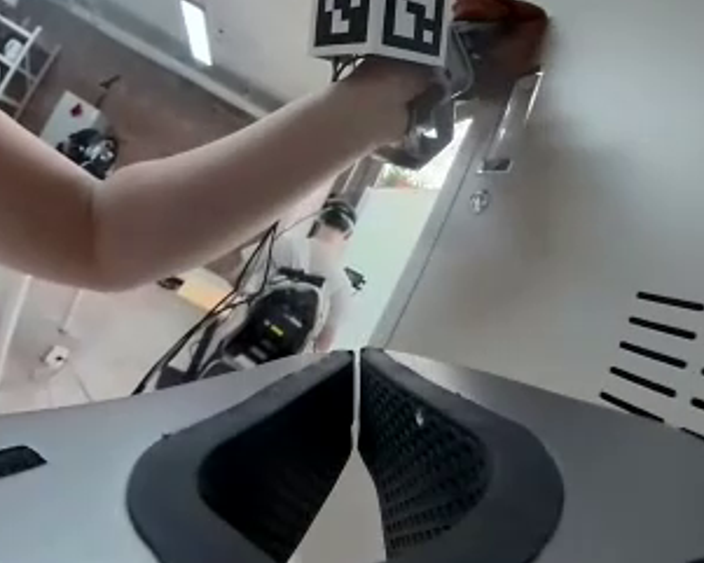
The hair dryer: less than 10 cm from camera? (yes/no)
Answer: The camera can't see the hair dryer from here.
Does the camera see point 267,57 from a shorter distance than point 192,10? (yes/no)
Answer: No
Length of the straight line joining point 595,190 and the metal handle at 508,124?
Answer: 11.9 cm
